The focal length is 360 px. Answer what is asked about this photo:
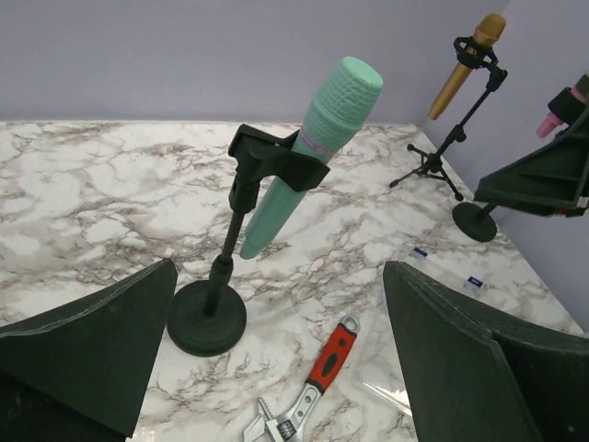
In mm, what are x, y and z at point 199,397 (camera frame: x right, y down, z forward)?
(-121, 212, 442)

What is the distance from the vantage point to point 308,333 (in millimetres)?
540

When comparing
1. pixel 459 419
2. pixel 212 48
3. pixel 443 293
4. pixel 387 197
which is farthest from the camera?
pixel 387 197

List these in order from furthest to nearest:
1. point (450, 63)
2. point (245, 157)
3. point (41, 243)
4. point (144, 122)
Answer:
point (450, 63) → point (144, 122) → point (41, 243) → point (245, 157)

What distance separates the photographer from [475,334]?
7.6 cm

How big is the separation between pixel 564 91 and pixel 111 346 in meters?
0.791

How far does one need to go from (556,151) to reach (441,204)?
0.536 m

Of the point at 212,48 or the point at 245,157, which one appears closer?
the point at 245,157

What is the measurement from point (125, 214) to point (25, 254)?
0.463 ft

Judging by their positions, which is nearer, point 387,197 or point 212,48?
point 212,48

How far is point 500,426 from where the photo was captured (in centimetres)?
7.0

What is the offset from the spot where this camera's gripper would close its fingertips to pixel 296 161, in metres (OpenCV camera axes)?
(0.006, -0.070, 0.145)

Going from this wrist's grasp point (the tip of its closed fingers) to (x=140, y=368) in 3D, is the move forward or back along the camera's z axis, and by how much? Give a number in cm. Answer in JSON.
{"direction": "back", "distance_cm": 3.4}

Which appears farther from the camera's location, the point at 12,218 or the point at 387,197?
the point at 387,197

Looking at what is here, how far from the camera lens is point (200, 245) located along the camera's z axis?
57.5 cm

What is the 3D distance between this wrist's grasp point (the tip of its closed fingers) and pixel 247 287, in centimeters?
41.9

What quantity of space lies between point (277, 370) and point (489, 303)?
1.491 feet

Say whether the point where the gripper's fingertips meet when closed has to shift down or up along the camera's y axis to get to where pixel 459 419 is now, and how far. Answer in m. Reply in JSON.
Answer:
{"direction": "down", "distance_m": 0.026}

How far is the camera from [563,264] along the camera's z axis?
78.5cm

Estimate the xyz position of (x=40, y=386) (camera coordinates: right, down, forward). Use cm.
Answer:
(-5.0, 3.2, 7.0)

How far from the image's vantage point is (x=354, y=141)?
0.897 meters

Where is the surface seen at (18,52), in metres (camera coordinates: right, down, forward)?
(-0.423, -0.263, 0.543)

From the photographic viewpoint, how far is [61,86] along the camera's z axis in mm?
604

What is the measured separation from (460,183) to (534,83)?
0.271 metres

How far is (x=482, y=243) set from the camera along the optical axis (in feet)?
2.648

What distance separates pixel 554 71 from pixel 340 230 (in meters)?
0.580

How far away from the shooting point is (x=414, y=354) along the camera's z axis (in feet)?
0.369
